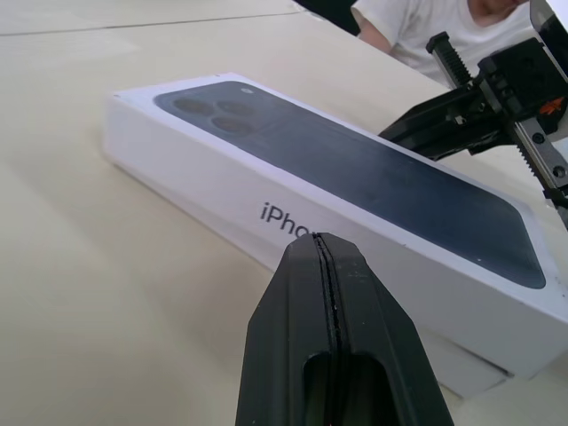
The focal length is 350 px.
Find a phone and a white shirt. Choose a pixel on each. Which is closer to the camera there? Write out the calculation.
Phone: pixel (232, 119), depth ≈ 15.2 cm
White shirt: pixel (406, 22), depth ≈ 82.9 cm
Comparison: 15.2 < 82.9
Closer: phone
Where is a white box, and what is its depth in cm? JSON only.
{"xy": [482, 301], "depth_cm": 10.9}
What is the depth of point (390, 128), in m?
0.209
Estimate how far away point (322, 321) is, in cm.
6.2
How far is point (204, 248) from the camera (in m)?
0.150
